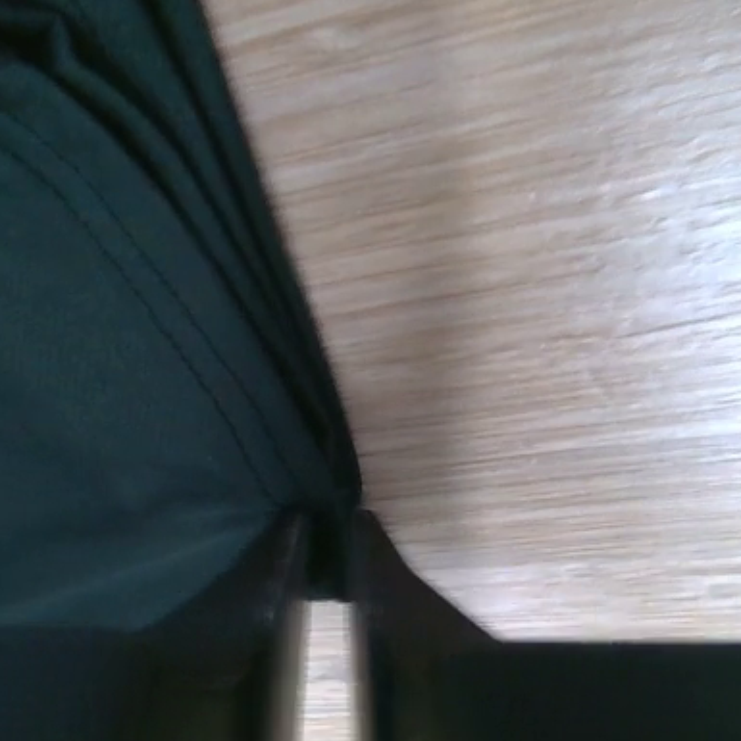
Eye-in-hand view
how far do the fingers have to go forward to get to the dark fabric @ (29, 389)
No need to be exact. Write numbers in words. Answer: twenty-five millimetres
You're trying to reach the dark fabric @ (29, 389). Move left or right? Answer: left
